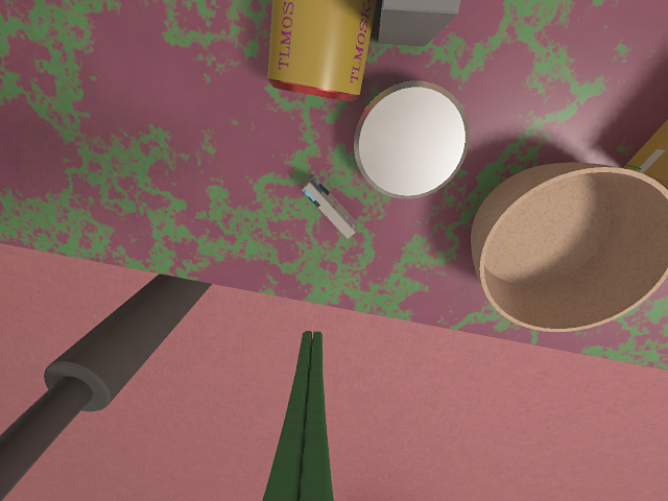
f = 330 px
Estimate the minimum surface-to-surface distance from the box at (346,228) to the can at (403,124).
Roughly 4 cm.

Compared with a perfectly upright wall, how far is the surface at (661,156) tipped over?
Roughly 0°.

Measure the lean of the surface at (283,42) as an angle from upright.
Roughly 56°.

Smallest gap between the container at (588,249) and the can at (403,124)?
Roughly 4 cm.

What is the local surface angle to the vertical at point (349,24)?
Roughly 52°.

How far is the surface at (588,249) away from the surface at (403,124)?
Roughly 21 cm.

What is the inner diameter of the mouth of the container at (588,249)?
Roughly 13 cm.

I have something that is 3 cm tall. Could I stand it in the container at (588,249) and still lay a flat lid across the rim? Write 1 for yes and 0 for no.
1

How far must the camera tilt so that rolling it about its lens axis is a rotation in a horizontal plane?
Roughly 26°.

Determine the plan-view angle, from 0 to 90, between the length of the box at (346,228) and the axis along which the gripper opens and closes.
Roughly 47°.

